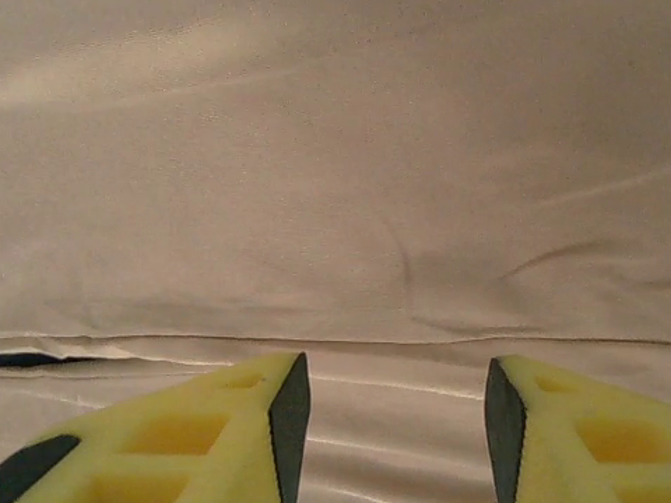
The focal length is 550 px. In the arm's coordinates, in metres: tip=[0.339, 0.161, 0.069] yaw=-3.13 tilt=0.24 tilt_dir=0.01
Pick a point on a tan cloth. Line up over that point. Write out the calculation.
Tan cloth: at (413, 95)
Going straight down, the gripper lands at: (448, 224)
Offset right in the image ≈ -0.010 m
Offset up in the image ≈ 0.033 m
Image right, in the arm's axes = (cos(yaw), sin(yaw)) = (cos(-3.13), sin(-3.13)) = (-1.000, -0.012)
Image up, in the arm's axes = (-sin(yaw), cos(yaw)) = (0.012, -1.000)
Move = offset right · image right + offset up · image up = -0.010 · (-1.000, -0.012) + 0.033 · (0.012, -1.000) = (0.010, -0.033) m
Goal = tip + move = (0.339, 0.161) + (0.010, -0.033) = (0.349, 0.128) m
Length of the move = √(0.010² + (-0.033)²) = 0.034 m
Lined up already (within 0.02 m)? 0.034 ≥ 0.02, so no
